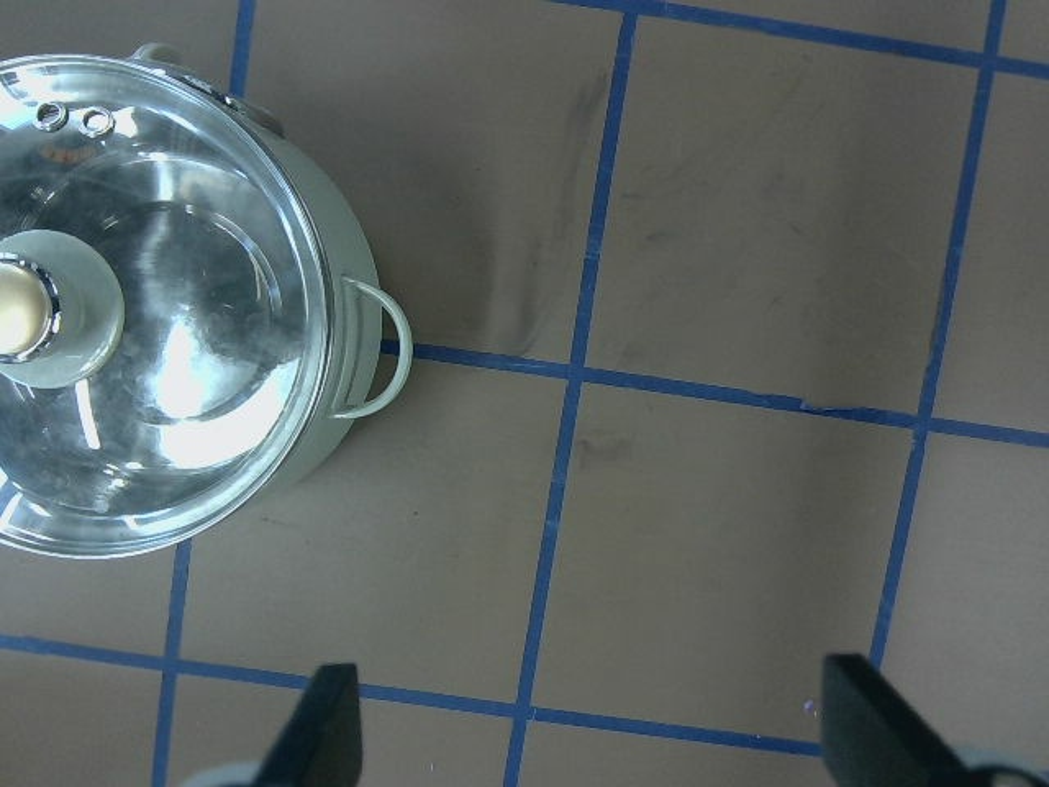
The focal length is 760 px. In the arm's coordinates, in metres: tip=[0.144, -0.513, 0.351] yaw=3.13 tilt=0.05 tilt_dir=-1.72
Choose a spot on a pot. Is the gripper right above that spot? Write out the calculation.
Pot: pixel (194, 304)
Spot straight below the gripper: (544, 459)
Offset right in the image ≈ -0.172 m
Offset up in the image ≈ 0.096 m
Image right, in the arm's axes = (cos(yaw), sin(yaw)) = (cos(3.13), sin(3.13)) = (-1.000, 0.012)
Image up, in the arm's axes = (-sin(yaw), cos(yaw)) = (-0.012, -1.000)
Move = offset right · image right + offset up · image up = -0.172 · (-1.000, 0.012) + 0.096 · (-0.012, -1.000) = (0.171, -0.098) m
Target = tip + move = (0.144, -0.513) + (0.171, -0.098) = (0.315, -0.611) m
Length of the move = √(0.171² + (-0.098)²) = 0.197 m
Lined up (within 0.02 m)? 0.197 ≥ 0.02, so no
